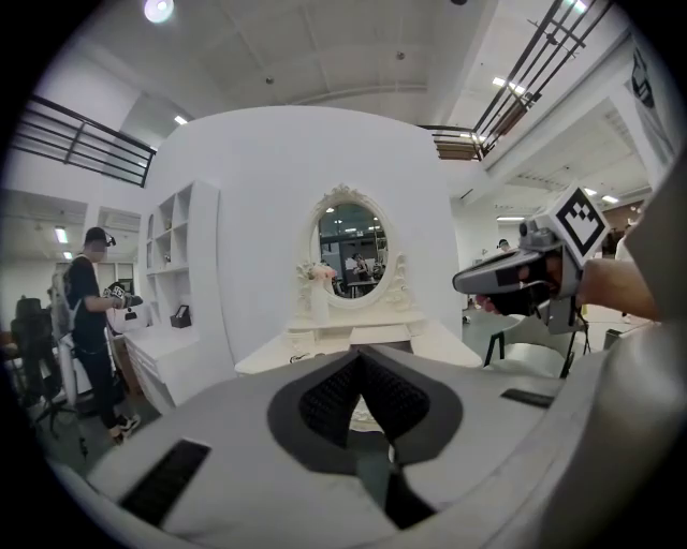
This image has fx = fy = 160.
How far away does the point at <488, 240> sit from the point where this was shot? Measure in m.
Roughly 3.133 m.
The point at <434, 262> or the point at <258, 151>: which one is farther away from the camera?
The point at <258, 151>, it's more distant.
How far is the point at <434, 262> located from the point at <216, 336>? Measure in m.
They're about 1.574 m apart.
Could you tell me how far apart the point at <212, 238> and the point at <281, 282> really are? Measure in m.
Around 0.705 m.
